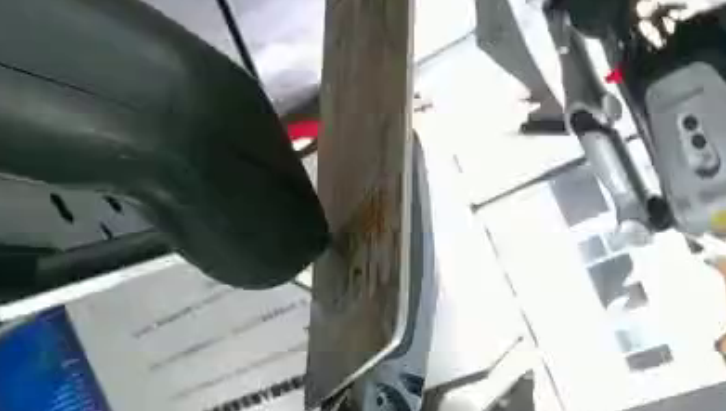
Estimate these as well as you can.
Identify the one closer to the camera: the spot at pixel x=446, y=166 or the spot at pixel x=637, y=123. spot at pixel x=637, y=123
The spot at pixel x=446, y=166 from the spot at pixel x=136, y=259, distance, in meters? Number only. 5.39
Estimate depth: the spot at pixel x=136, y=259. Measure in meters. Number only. 1.09
